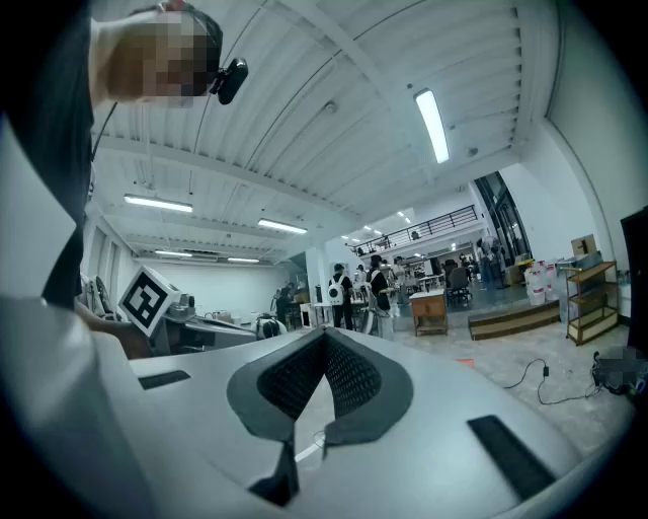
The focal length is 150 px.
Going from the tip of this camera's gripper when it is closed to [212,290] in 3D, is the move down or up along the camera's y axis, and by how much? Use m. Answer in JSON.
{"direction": "down", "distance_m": 1.249}

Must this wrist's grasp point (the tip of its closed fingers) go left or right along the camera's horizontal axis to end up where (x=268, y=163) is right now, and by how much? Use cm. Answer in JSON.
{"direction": "left", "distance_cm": 77.5}

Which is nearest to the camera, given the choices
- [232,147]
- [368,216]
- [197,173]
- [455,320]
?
[232,147]

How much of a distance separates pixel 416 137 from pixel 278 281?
18.284 feet

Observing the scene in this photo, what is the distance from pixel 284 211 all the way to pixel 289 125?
2.006 m

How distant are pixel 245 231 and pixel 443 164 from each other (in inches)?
181.54

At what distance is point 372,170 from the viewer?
2.290 metres

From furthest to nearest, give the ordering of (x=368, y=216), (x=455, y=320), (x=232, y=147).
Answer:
(x=368, y=216)
(x=455, y=320)
(x=232, y=147)

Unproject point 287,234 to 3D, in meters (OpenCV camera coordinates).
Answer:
(-1.124, -0.582, 4.515)

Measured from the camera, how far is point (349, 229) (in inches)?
163.36

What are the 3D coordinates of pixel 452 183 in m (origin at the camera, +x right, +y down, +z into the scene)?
(2.497, -1.368, 2.320)

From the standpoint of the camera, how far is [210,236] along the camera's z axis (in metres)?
3.869

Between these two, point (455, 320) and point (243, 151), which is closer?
point (243, 151)

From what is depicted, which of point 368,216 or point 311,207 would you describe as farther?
point 368,216

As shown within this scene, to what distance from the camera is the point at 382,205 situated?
3431 millimetres

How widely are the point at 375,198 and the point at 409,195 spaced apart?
76.8cm

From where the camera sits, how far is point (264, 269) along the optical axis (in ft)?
18.307

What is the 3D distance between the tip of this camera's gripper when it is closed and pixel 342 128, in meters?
2.091

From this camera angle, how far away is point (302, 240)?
5.011 meters

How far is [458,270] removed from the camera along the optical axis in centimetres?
251.5

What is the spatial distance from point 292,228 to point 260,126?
2.250 meters

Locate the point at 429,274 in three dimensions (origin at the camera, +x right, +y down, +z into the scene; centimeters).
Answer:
(274.2, 52.7, 350.3)

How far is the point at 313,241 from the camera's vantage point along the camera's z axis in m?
4.858

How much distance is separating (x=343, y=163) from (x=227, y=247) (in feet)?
15.123

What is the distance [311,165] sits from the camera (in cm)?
207.8

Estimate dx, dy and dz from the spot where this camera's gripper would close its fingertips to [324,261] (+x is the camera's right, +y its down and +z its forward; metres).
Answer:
(0.012, 0.163, 4.558)

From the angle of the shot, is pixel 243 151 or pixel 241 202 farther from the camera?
pixel 241 202
